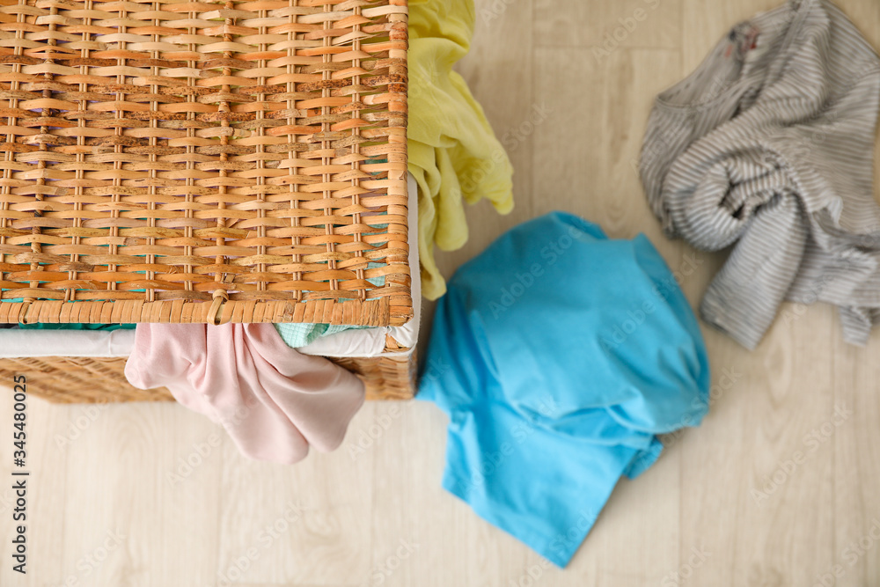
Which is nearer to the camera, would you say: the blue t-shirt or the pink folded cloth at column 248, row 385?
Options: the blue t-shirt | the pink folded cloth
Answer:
the pink folded cloth
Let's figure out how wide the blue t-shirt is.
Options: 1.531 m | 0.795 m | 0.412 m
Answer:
0.412 m
